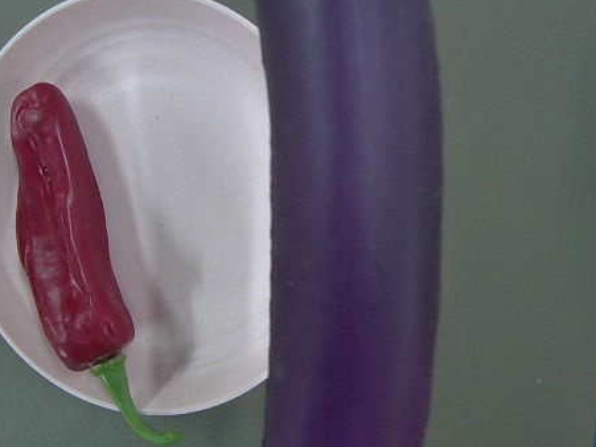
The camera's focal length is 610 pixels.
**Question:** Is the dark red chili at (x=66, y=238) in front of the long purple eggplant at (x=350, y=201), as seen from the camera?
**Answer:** no

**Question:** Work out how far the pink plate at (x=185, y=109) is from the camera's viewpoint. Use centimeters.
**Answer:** 30.0 centimeters

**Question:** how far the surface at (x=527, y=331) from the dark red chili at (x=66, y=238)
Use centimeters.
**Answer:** 22.1 centimeters

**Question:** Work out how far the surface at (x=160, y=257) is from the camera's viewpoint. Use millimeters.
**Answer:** 314 millimeters

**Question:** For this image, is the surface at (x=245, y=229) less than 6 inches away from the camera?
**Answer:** no

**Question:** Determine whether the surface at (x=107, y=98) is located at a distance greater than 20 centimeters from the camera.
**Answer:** yes

